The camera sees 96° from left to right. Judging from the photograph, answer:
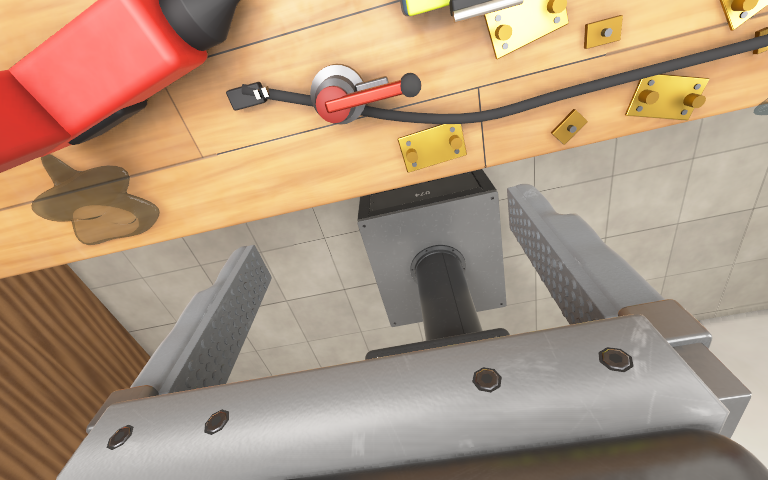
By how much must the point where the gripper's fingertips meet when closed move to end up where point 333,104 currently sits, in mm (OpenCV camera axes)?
(-62, -168, 282)

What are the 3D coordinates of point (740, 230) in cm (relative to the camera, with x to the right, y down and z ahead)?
(156.2, -4.2, 152.8)

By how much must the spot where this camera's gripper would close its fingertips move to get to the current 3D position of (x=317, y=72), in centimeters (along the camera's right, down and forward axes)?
(-9.3, -23.8, 34.4)

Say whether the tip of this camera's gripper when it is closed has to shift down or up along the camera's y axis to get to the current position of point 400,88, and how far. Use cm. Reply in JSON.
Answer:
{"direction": "up", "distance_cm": 18.4}

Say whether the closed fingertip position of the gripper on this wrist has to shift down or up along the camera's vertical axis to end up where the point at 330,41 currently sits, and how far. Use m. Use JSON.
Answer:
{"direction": "up", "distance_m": 0.271}

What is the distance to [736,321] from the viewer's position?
5.784ft

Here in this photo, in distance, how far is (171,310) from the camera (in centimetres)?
174.3

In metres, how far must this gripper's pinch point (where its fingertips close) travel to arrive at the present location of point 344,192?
0.455

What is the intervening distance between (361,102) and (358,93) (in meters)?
0.011

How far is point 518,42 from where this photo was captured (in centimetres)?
47.7

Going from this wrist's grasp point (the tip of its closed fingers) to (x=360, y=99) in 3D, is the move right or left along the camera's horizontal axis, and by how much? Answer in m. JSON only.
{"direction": "left", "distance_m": 0.028}

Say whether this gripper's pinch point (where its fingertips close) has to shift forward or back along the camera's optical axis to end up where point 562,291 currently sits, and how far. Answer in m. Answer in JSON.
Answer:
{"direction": "back", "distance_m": 0.053}

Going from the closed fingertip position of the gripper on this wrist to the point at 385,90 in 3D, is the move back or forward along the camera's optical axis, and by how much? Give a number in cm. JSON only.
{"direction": "forward", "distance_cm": 27.4}

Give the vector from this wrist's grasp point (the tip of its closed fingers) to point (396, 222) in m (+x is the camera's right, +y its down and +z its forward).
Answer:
(0.043, -0.056, 0.991)

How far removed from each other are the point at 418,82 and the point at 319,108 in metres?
0.128

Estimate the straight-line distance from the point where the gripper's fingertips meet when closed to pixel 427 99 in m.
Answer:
0.425

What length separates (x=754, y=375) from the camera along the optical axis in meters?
1.537

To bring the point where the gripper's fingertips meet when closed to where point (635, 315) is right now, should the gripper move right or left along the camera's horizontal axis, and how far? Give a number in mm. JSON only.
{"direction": "right", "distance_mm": 47}

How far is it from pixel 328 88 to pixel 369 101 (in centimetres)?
5.3

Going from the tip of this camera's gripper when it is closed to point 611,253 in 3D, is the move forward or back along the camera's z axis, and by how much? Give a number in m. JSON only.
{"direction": "back", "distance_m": 0.059}
